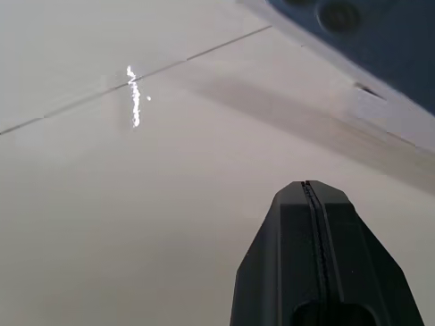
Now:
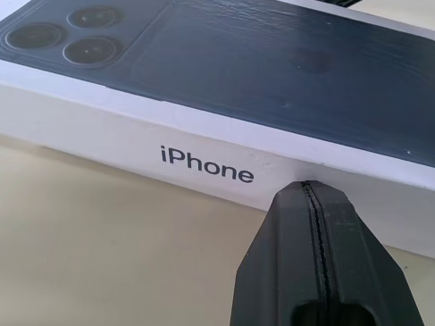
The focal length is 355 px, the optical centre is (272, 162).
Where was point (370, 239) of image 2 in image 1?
on the gripper
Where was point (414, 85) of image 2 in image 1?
out of view
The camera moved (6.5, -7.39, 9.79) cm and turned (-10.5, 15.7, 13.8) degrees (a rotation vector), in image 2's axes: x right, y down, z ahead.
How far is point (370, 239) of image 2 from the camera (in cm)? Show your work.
In image 1: it moves with the camera, so can't triangulate
Estimated depth ≈ 6.9 cm
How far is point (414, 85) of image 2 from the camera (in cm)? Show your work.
In image 1: out of view, so can't triangulate
Estimated depth ≈ 12.3 cm
